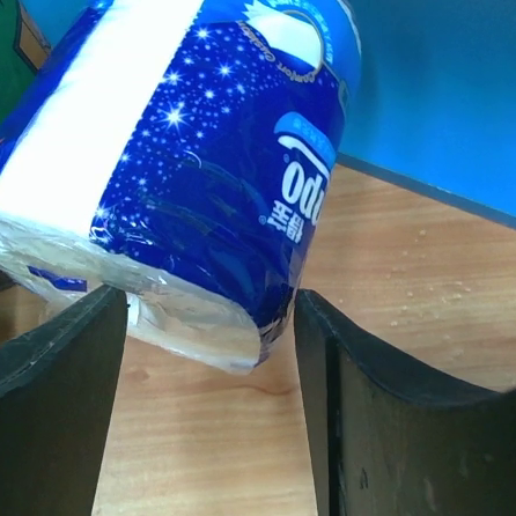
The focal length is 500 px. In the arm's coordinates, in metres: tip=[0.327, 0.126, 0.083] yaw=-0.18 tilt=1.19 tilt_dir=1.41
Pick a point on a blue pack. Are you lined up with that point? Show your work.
Blue pack: at (142, 186)
Spot straight below the gripper: (208, 295)
Offset right in the image ≈ -0.013 m
Offset up in the image ≈ 0.019 m
Image right, in the arm's axes = (cos(yaw), sin(yaw)) = (cos(-0.18), sin(-0.18)) = (0.984, -0.179)
Image up, in the arm's axes = (-sin(yaw), cos(yaw)) = (0.179, 0.984)
Move = offset right * image right + offset up * image up = -0.013 * (0.984, -0.179) + 0.019 * (0.179, 0.984) = (-0.009, 0.021) m
Goal = tip + move = (0.327, 0.126) + (-0.009, 0.021) = (0.318, 0.147) m
Length of the move = sqrt((-0.009)^2 + 0.021^2) = 0.023 m
Lined up (within 0.02 m)? 0.023 >= 0.02, so no
